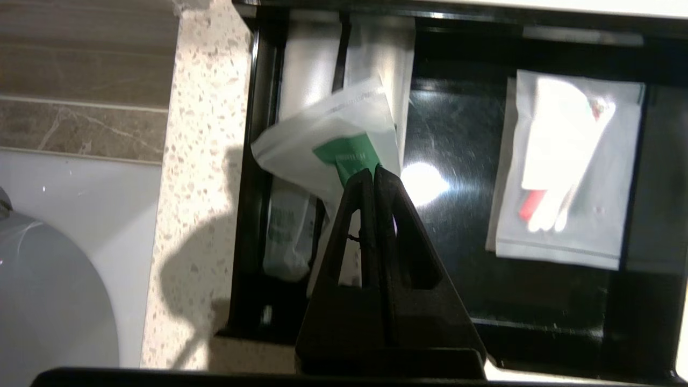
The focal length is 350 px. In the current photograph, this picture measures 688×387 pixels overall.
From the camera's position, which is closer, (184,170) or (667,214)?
(667,214)

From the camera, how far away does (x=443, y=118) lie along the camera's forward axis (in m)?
0.191

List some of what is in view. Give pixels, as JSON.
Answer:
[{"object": "green label", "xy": [328, 145]}]

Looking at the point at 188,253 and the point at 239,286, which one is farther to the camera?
the point at 188,253

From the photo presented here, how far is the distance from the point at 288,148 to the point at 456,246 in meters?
0.108

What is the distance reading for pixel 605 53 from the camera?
169 millimetres

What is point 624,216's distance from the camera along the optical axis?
17.8 cm

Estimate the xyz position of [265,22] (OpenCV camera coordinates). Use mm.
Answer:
(-36, -80, 160)

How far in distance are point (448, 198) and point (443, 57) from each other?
0.247 ft

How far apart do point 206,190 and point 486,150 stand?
6.37 inches

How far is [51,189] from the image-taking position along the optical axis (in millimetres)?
465

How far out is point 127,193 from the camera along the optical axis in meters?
0.459

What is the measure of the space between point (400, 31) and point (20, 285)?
599 mm

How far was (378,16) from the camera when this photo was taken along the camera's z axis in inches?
5.83

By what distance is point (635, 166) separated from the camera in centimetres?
17.6

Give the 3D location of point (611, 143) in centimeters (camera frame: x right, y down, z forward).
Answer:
(13.5, -2.7, 17.6)

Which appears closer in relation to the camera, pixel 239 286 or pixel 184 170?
pixel 239 286

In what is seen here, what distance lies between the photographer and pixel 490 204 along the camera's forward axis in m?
0.192
